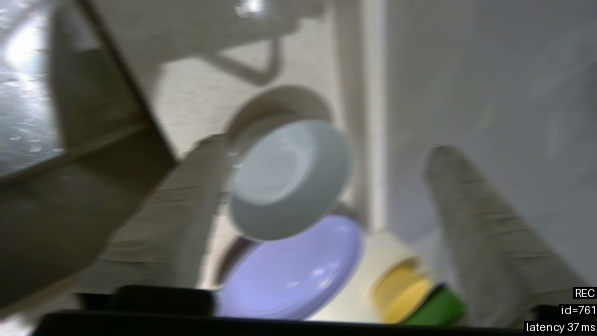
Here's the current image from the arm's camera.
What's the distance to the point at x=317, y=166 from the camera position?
30.2 centimeters or so.

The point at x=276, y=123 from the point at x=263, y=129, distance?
I'd say 1.2 centimeters.

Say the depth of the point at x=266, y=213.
Depth: 29.6 centimeters.

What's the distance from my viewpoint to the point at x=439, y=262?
Roughly 31.5 centimeters from the viewpoint.

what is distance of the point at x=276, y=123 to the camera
Its depth is about 25.1 centimeters.

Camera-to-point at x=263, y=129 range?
24.8 centimeters.

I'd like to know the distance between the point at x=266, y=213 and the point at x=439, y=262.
18.9 centimeters

